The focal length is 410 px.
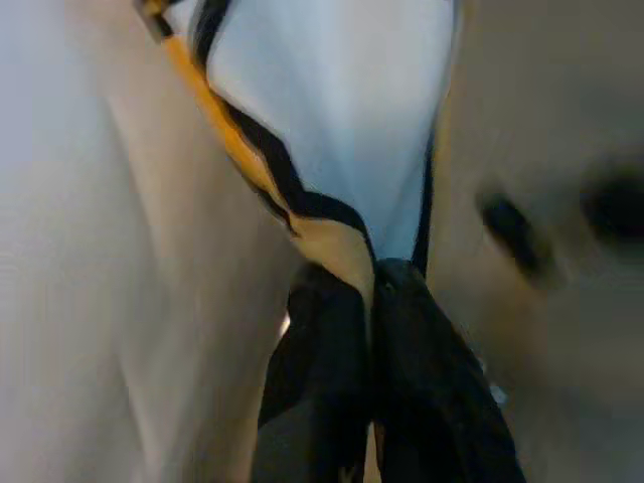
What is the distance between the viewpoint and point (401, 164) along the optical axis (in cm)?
9.3

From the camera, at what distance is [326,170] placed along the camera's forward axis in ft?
0.270

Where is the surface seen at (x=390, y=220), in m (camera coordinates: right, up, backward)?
(0.014, 0.005, -0.089)

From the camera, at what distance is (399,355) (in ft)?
0.206

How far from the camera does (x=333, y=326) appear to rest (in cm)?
6.7

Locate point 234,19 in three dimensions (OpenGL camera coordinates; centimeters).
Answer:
(-1.7, 4.2, -7.7)

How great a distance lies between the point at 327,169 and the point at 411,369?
42mm

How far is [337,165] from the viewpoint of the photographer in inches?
3.29

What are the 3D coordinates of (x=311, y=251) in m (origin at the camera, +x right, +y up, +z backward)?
(-0.003, -0.002, -0.079)

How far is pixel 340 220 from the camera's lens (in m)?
0.080

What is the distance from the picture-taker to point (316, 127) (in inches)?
3.24

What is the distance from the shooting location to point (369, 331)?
70 mm

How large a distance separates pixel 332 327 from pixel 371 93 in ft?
0.174

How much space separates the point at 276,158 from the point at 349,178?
0.053ft

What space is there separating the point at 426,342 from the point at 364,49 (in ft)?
0.211

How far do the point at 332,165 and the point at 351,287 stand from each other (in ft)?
0.083

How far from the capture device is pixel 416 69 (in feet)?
0.311
